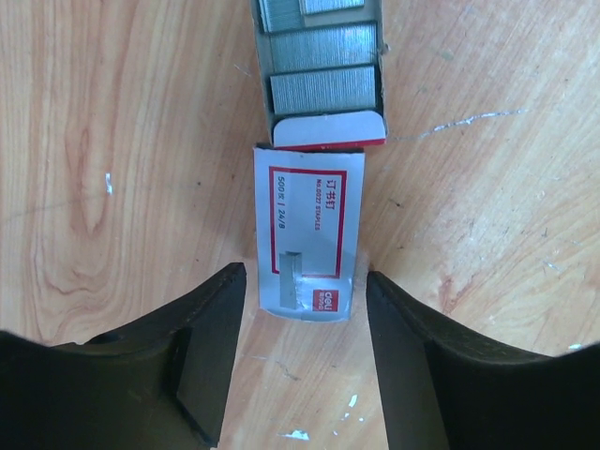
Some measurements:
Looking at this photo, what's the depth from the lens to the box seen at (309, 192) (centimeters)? 12.6
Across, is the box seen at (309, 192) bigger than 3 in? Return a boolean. false
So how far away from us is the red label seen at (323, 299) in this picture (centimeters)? 14.4
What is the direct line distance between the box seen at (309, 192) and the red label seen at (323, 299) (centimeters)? 4.4
